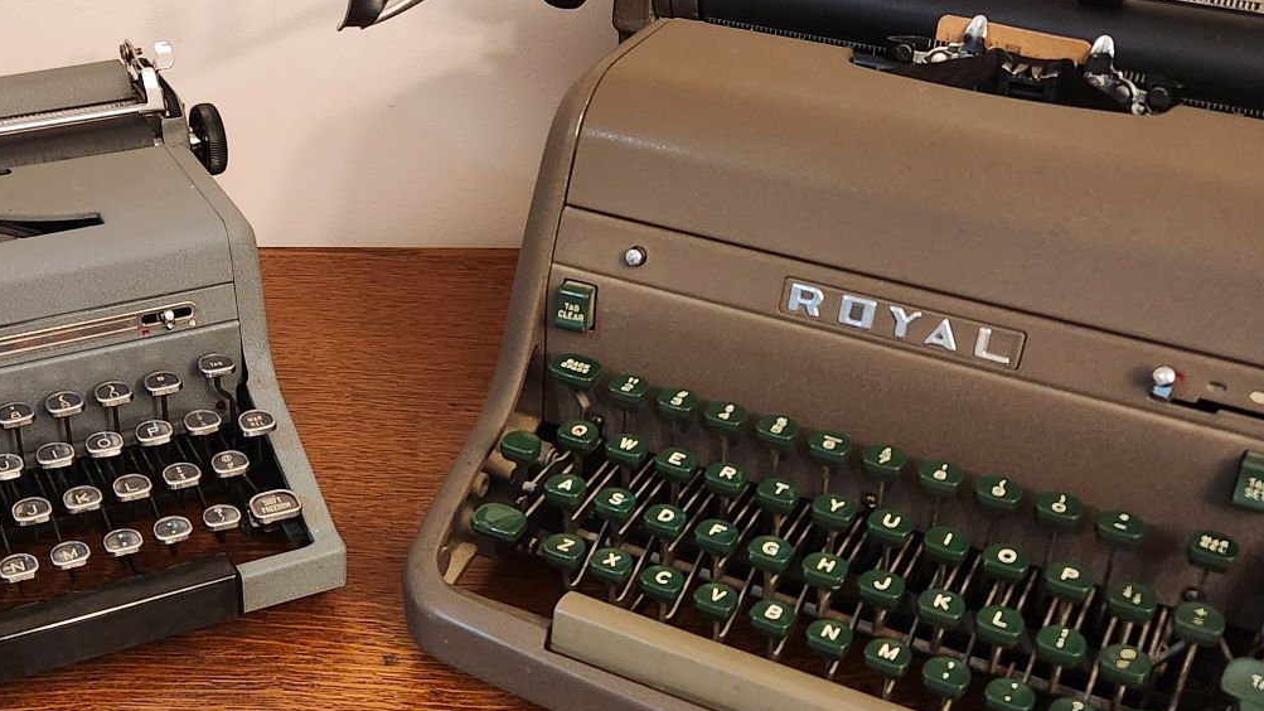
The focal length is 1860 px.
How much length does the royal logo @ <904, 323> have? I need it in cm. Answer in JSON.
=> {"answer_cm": 9.3}
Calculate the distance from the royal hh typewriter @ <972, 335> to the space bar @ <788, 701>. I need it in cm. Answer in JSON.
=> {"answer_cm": 15.4}
